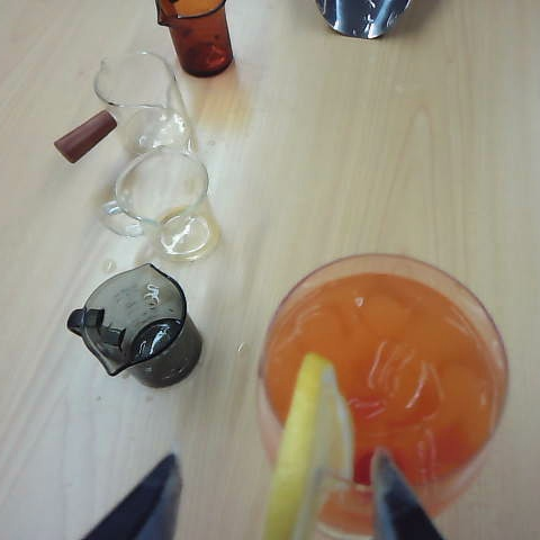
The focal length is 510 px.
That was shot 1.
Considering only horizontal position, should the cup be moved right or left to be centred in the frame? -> right
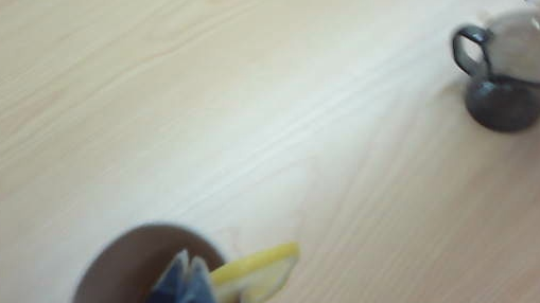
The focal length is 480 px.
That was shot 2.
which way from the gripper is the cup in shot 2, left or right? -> right
